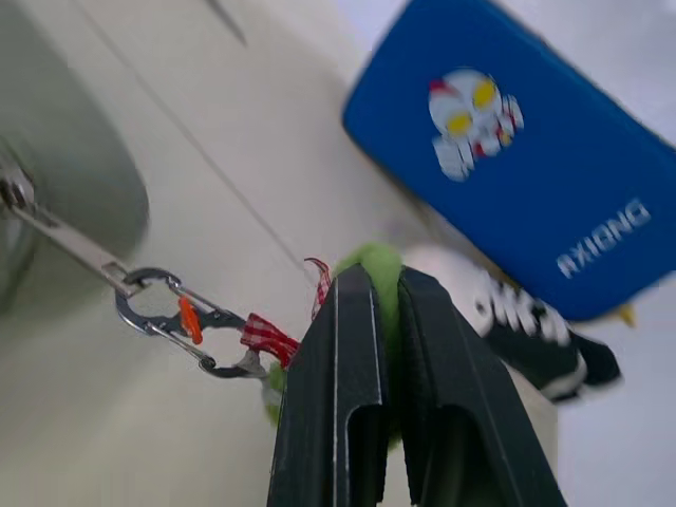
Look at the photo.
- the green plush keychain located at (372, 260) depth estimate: 8.8 centimeters.
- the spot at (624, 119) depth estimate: 36.3 centimeters.
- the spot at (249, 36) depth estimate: 44.3 centimeters.
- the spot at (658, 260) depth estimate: 40.2 centimeters.
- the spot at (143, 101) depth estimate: 30.9 centimeters.
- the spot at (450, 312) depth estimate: 7.3 centimeters.
